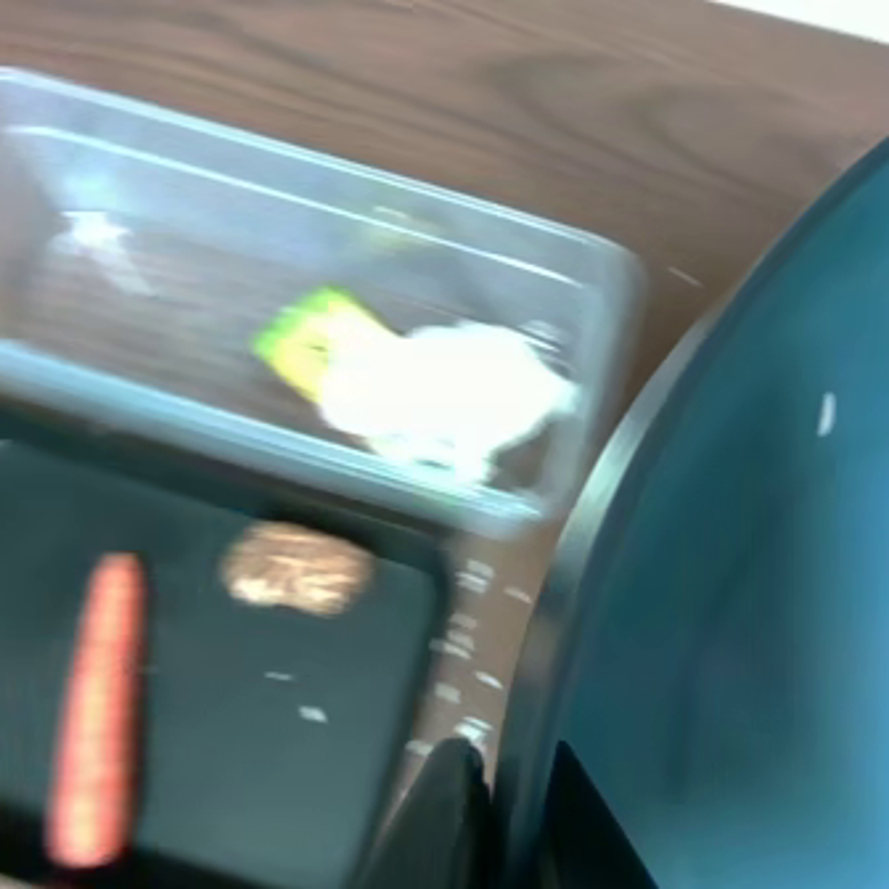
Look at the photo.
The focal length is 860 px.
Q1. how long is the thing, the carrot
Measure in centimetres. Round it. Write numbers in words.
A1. Fourteen centimetres

